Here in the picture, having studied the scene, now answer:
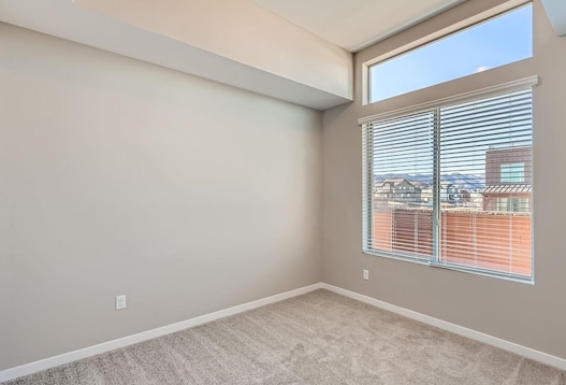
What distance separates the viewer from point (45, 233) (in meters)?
2.41

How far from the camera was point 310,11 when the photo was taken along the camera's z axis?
299cm

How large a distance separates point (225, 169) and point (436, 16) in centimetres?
266

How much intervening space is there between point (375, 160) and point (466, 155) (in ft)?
3.49

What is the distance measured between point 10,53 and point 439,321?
428 centimetres

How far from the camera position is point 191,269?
3.13 m

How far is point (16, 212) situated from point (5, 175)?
0.27 m

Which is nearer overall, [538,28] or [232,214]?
[538,28]

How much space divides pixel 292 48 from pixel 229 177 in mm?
1511

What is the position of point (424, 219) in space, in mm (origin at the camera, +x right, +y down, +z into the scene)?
(1534, 301, 3206)

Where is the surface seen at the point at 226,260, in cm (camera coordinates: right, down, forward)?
(-62, 77, 339)

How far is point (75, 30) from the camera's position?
93.1 inches

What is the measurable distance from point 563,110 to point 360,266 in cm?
247

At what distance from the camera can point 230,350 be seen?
2.61m

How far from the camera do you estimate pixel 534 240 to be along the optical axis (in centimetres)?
238

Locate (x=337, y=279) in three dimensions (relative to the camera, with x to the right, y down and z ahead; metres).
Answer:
(0.76, 1.19, 4.10)

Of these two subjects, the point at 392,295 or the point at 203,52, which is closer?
the point at 203,52

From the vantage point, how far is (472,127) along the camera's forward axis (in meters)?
2.81

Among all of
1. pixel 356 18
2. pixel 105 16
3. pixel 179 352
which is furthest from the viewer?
pixel 356 18

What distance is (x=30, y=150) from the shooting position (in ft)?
7.76

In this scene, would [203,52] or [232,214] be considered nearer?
[203,52]

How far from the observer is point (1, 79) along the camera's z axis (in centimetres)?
227

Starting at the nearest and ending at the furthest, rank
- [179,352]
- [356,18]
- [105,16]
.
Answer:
1. [105,16]
2. [179,352]
3. [356,18]
